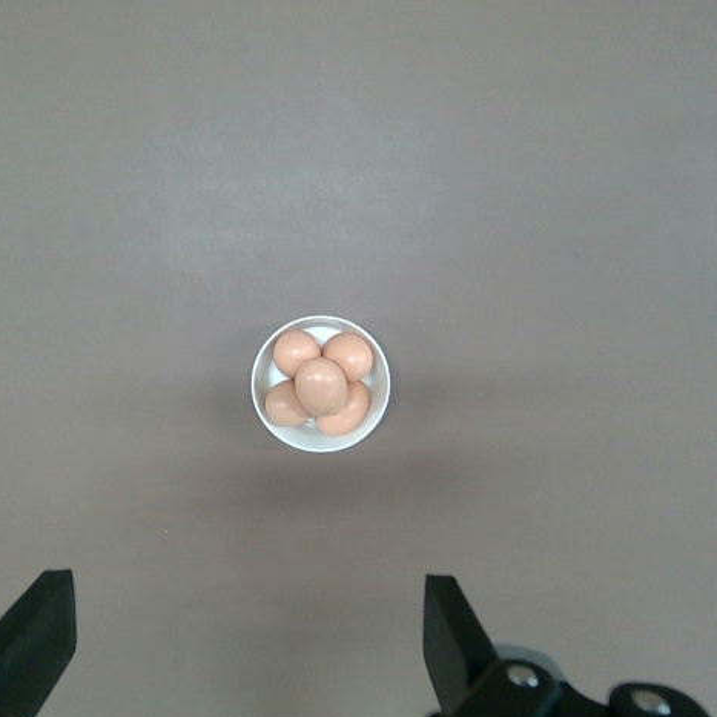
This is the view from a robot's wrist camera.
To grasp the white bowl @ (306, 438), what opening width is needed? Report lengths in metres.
0.120
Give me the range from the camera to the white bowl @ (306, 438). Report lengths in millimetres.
528
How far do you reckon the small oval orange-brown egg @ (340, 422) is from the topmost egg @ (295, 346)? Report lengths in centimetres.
7.8
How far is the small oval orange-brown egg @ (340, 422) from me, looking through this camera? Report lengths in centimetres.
51.8
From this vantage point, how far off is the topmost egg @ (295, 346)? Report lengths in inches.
19.9
